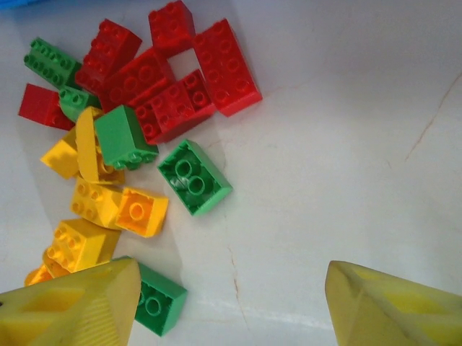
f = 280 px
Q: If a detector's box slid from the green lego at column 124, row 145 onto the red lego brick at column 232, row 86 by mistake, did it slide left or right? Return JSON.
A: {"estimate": "right"}
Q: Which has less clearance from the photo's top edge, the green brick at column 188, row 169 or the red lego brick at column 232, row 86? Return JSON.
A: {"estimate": "the red lego brick"}
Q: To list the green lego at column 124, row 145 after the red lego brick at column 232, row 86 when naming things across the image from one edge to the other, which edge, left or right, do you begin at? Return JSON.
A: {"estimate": "right"}
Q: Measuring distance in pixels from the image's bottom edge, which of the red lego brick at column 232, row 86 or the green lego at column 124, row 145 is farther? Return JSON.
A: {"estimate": "the red lego brick"}
